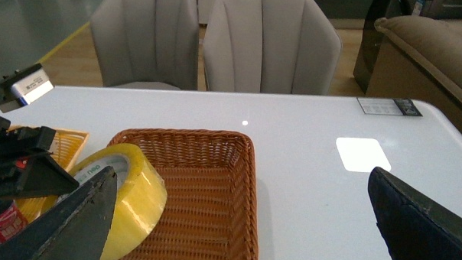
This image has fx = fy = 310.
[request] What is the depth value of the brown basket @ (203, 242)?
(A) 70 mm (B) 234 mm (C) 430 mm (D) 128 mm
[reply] (C)
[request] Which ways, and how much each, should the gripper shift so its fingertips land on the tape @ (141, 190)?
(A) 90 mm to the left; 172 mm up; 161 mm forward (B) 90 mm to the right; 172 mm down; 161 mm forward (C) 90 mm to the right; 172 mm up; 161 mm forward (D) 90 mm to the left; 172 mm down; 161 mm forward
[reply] (D)
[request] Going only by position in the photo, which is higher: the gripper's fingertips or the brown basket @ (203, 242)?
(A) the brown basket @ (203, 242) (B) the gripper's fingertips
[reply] (B)
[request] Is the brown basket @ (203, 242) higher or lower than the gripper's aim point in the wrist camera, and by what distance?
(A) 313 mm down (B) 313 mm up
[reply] (A)
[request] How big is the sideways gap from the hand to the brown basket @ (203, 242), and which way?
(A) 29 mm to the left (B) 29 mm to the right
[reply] (A)
